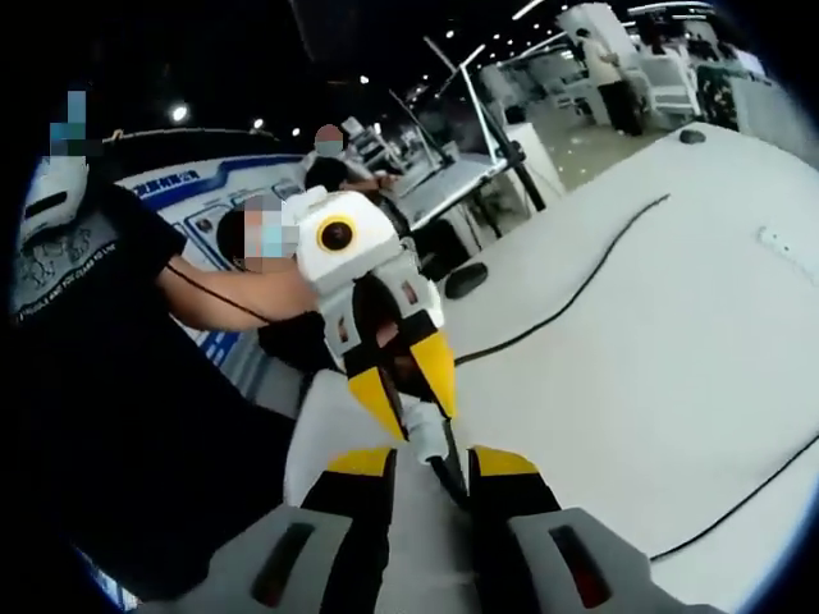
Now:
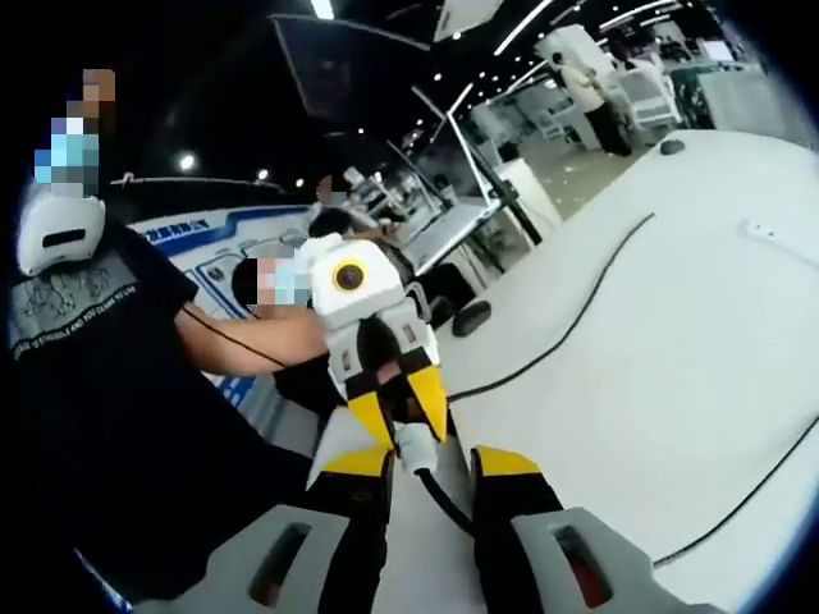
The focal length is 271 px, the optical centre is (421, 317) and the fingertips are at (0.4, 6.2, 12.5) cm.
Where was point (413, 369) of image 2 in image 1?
[416, 337]
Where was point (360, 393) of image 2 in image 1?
[360, 370]
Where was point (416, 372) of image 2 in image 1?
[420, 342]
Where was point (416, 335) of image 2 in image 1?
[418, 296]
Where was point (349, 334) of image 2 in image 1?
[344, 299]
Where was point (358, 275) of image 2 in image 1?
[347, 233]
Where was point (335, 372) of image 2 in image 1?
[332, 344]
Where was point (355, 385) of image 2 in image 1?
[354, 361]
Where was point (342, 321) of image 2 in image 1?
[332, 285]
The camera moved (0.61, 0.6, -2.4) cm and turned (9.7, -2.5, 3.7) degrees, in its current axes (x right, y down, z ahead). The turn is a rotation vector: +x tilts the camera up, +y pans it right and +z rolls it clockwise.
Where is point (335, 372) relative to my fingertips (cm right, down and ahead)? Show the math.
Match in image 1: (332, 344)
Lens distortion: too large to triangulate
Estimated depth ≈ 19.7 cm
Right of the camera ≈ -6.5 cm
Down from the camera ≈ 4.2 cm
From the fingertips = (right, down, depth) − fingertips = (-6.5, 4.2, 19.7) − (0.4, 6.2, 12.5) = (-6.9, -2.0, 7.2) cm
Would the fingertips close on that exact spot? no
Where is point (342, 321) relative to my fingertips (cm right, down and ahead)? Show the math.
Match in image 1: (332, 285)
Lens distortion: too large to triangulate
Estimated depth ≈ 21.8 cm
Right of the camera ≈ -6.6 cm
Down from the camera ≈ 0.3 cm
From the fingertips = (right, down, depth) − fingertips = (-6.6, 0.3, 21.8) − (0.4, 6.2, 12.5) = (-7.0, -5.9, 9.3) cm
Would the fingertips close on that exact spot? no
